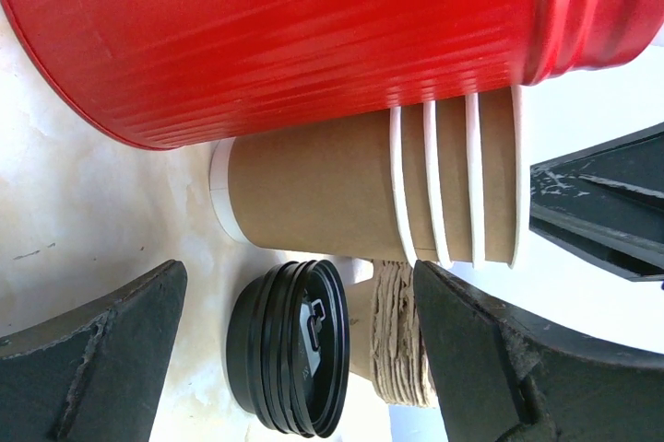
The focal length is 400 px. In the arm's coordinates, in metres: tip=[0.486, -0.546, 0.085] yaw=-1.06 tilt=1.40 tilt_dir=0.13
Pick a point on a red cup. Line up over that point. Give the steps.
Red cup: at (181, 73)
Going straight down, the gripper lands at: (185, 280)
Gap right in the picture ≈ -0.065 m
Gap up in the picture ≈ 0.045 m
Picture right, in the arm's axes = (cos(yaw), sin(yaw)) = (cos(-1.06), sin(-1.06)) = (0.489, -0.872)
Picture up, in the arm's axes = (-sin(yaw), cos(yaw)) = (0.872, 0.489)
Move = gap right × picture right + gap up × picture up = -0.065 × (0.489, -0.872) + 0.045 × (0.872, 0.489) = (0.007, 0.079) m
Target = tip + move = (0.486, -0.546) + (0.007, 0.079) = (0.493, -0.467) m
Distance to move = √(0.007² + 0.079²) = 0.079 m
Lined up before the move (within 0.02 m)? 0.079 ≥ 0.02, so no
